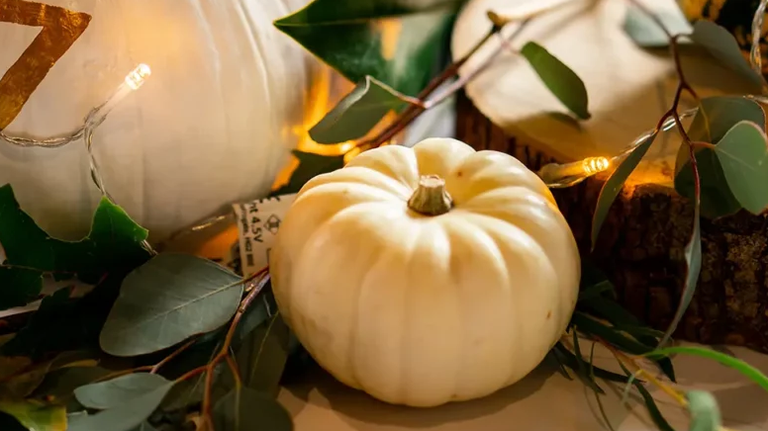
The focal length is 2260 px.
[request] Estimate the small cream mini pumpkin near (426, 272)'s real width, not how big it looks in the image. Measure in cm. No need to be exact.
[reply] 8 cm
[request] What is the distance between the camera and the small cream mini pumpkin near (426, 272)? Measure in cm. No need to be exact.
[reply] 58 cm
